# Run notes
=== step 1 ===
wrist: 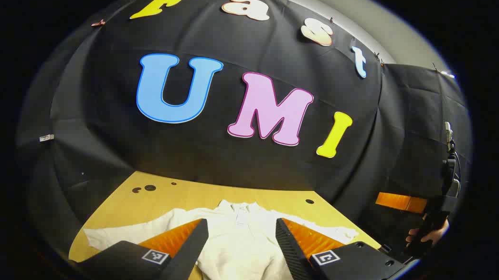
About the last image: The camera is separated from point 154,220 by 36.4 centimeters.
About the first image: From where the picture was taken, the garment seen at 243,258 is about 30.5 centimeters away.
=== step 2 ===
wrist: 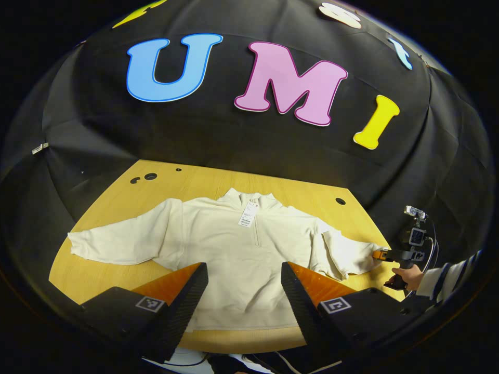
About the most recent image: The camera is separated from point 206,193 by 57.8 centimeters.
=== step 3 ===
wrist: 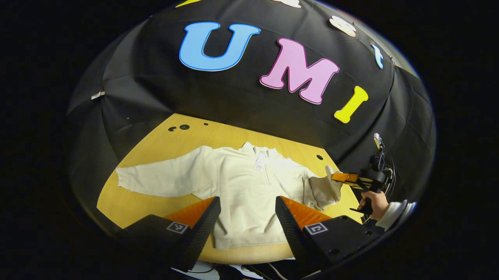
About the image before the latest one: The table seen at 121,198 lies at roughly 46.3 centimeters from the camera.
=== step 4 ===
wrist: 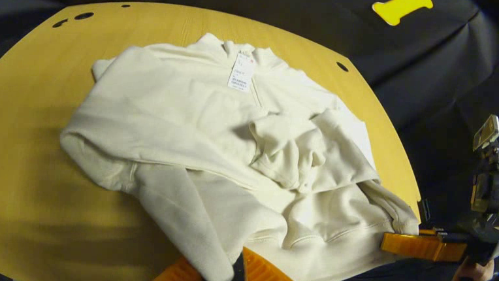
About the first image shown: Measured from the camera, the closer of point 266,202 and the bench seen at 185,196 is the bench seen at 185,196.
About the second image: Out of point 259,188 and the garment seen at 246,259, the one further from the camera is point 259,188.
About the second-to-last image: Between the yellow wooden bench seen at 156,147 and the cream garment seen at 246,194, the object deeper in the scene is the yellow wooden bench.
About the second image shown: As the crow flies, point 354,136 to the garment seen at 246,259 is 63.5 centimeters.
